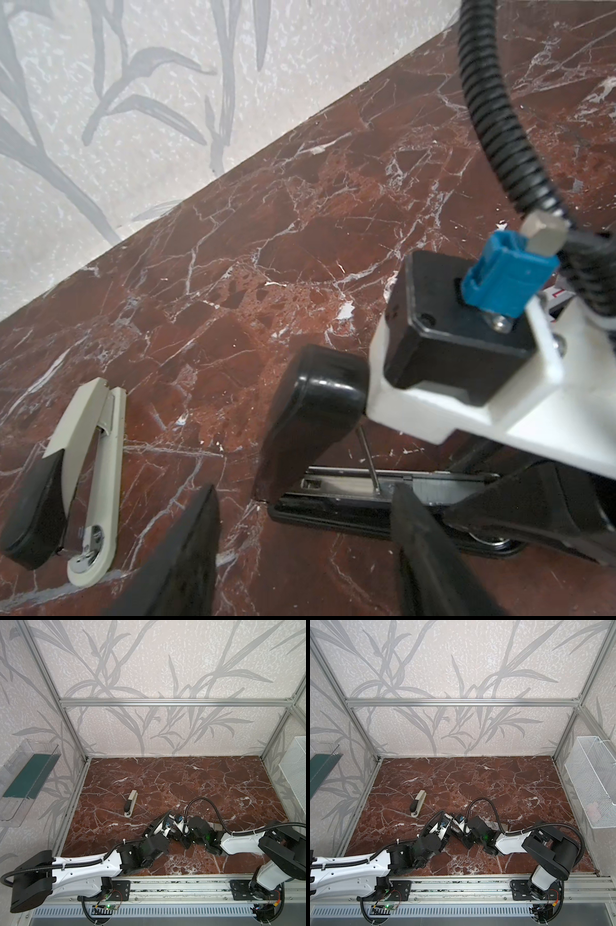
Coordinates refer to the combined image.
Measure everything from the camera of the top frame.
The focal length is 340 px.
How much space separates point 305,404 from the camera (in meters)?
0.114

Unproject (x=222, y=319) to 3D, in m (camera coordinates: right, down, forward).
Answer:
(-0.092, 0.012, 0.366)

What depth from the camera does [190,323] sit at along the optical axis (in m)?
0.379

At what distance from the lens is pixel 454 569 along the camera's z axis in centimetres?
6.5

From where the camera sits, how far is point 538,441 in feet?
0.304

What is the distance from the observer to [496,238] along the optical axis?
0.081m

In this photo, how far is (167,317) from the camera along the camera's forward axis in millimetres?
398

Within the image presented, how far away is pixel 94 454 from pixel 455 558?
1.137ft

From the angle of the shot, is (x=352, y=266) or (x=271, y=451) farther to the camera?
(x=352, y=266)

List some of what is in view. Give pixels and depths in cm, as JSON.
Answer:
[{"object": "stapler", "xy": [308, 416], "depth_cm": 11.7}]

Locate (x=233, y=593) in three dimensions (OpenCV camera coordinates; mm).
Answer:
(-47, 168, 217)

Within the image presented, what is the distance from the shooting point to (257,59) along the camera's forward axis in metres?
0.534

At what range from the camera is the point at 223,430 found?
28.8 centimetres

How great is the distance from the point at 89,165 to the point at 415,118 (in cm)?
47.3

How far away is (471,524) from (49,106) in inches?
24.20

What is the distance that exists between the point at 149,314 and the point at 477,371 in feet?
1.320

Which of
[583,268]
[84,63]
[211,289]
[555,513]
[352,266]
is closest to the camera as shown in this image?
[583,268]

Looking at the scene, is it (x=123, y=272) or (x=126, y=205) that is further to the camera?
(x=126, y=205)
